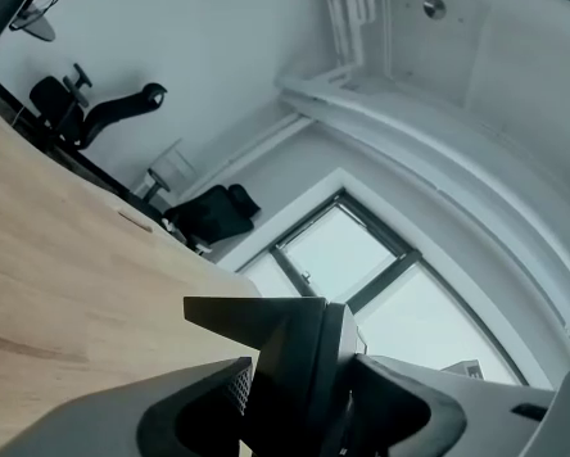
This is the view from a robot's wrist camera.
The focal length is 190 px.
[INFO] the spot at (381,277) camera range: 1410 mm.
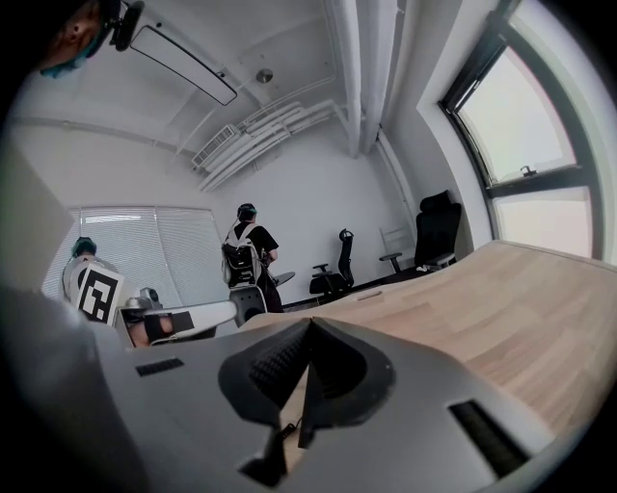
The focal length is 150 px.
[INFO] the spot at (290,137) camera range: 2366 mm.
